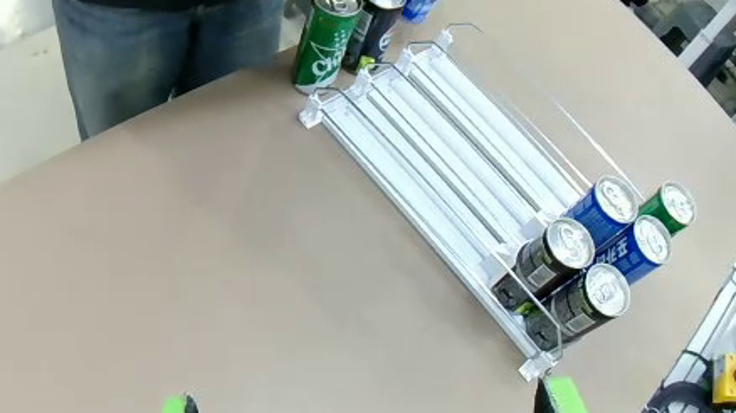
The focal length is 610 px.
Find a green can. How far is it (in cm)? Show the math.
Location: (335, 2)
Opposite edges: (302, 31), (346, 44)
Apparent size = √((346 − 302)² + (44 − 31)²) = 46 px
Physical size ≈ 4.8 cm
Depth = focal length × physical size / apparent size = 610 × 4.8 / 46 = 63.7 cm
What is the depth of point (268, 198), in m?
0.617
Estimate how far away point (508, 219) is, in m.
0.673
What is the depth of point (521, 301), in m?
0.583
